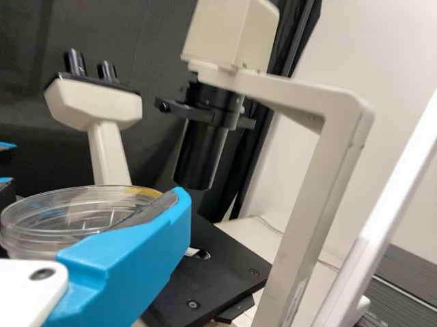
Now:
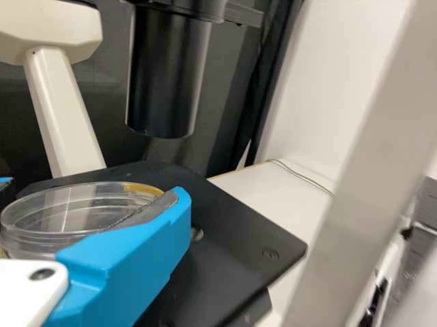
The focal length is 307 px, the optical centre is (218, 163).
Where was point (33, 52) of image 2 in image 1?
[98, 124]
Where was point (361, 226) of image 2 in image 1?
[297, 235]
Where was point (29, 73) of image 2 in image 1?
[92, 136]
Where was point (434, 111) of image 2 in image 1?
[326, 180]
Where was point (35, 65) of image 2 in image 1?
[98, 131]
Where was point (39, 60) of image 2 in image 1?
[101, 129]
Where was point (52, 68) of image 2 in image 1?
[109, 135]
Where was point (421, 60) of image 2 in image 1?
[320, 157]
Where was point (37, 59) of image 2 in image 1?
[99, 128]
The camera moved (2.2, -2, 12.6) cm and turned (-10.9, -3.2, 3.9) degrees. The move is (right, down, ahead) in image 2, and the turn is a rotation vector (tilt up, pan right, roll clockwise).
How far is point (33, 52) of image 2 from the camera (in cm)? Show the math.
Same point in image 1: (98, 124)
Lens distortion: small
Without the rotation = (98, 124) rotated by (10.9, 3.2, -3.9) degrees = (109, 72)
Shift in x = 109 − 33 = 76 px
Pixels from centre = 109 − 218 = -109 px
Depth = (focal length × move right − pixels from centre × move ahead) ÷ shift = (307 × 2.2 − (-109) × 12.6) ÷ 76 = (675.4 − (-1373.4)) ÷ 76 = 2048.8 ÷ 76 = 27.0 cm
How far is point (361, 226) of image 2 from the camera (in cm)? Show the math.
Same point in image 1: (297, 235)
Lens distortion: small
Without the rotation = (297, 235) rotated by (10.9, 3.2, -3.9) degrees = (316, 170)
Shift in y = 170 − 226 = -56 px
Pixels from centre = 170 − 163 = 7 px
Depth = (focal length × move down − pixels from centre × move ahead) ÷ shift = (307 × (-2) − 7 × 12.6) ÷ (-56) = (-614 − 88.2) ÷ (-56) = -702.2 ÷ (-56) = 12.5 cm
